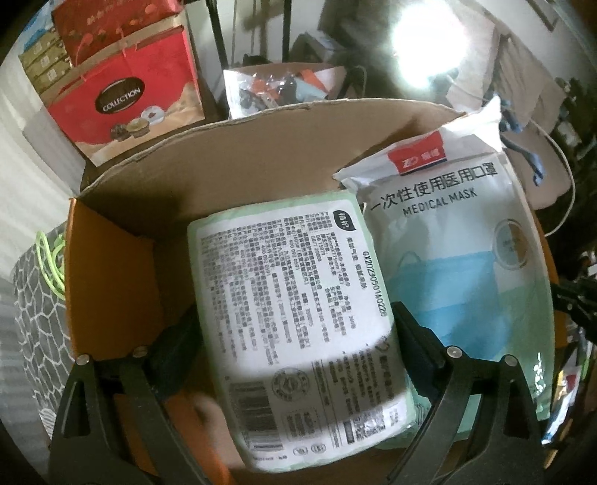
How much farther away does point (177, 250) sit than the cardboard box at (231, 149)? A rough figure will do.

5 cm.

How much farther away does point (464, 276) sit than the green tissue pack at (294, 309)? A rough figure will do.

3 cm.

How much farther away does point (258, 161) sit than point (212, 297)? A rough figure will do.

5 cm.

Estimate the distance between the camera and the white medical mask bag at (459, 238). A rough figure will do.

13 cm.

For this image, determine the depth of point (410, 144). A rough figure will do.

14 cm.

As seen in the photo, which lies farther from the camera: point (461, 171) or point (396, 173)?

Point (396, 173).

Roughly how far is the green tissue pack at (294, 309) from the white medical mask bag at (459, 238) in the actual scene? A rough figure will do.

12 cm.

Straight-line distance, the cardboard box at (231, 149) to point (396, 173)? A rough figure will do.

13 cm.

